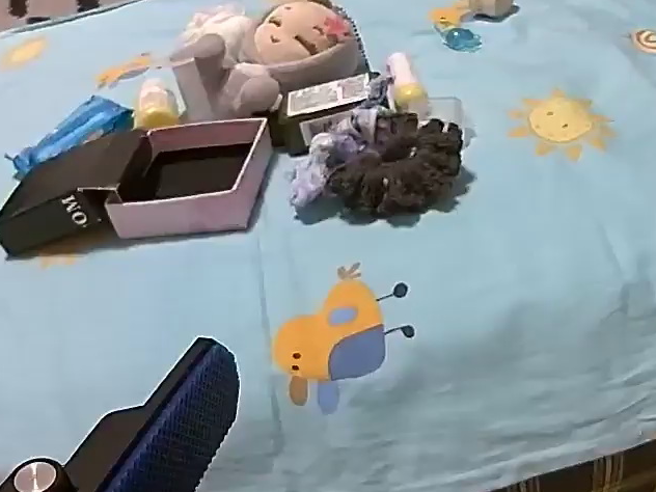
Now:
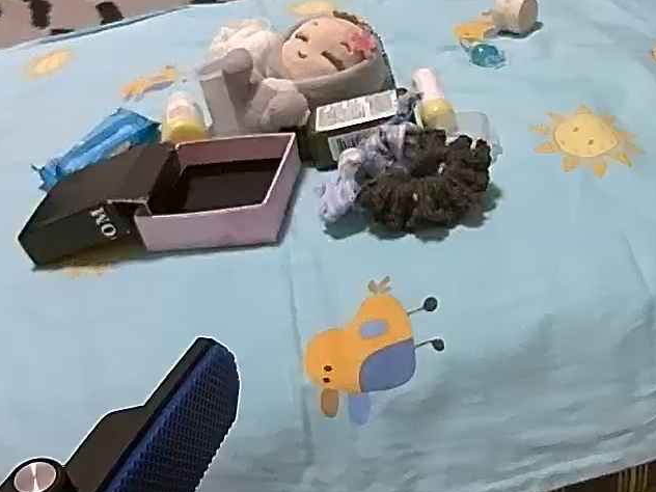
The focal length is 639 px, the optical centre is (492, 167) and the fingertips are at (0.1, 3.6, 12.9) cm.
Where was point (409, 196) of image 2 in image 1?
[379, 180]
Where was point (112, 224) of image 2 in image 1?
[83, 212]
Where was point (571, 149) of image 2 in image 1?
[545, 134]
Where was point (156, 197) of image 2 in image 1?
[127, 184]
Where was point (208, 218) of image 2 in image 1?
[178, 205]
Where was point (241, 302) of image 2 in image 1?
[210, 290]
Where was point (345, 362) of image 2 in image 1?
[313, 350]
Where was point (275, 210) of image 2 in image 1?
[246, 196]
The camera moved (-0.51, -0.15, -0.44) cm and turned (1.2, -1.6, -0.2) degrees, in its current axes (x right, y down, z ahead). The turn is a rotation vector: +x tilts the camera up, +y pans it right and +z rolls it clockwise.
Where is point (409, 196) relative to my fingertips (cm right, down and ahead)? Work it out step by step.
Same point in image 1: (379, 180)
Lens distortion: small
Corrected for the turn = (379, 180) rotated by (-1.2, 1.6, 0.2) degrees = (397, 193)
Shift in x = 397 − 409 = -12 px
Pixels from centre = 397 − 492 = -95 px
Depth = (focal length × move right − pixels from centre × move ahead) / shift = (639 × (-0.51) − (-95) × (-0.44)) / (-12) = (-325.89 − 41.8) / (-12) = -367.69 / (-12) = 30.6 cm
Right of the camera = (x − centre x) × depth / focal length = (409 − 492) × 30.6 / 639 = -4.0 cm
Down from the camera = (y − centre y) × depth / focal length = (196 − 167) × 30.6 / 639 = 1.4 cm
From the fingertips = (right, down, depth) − fingertips = (-4.0, 1.4, 30.6) − (0.1, 3.6, 12.9) = (-4.1, -2.2, 17.7) cm
Would closing now pinch that exact spot? no
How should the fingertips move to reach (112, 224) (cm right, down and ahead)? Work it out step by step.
Same point in image 1: (83, 212)
Lens distortion: too large to triangulate
Depth by eye ≈ 28.8 cm
Right of the camera ≈ -19.7 cm
Down from the camera ≈ 3.0 cm
From the fingertips = (right, down, depth) − fingertips = (-19.7, 3.0, 28.8) − (0.1, 3.6, 12.9) = (-19.8, -0.6, 15.9) cm
Would closing now pinch that exact spot? no
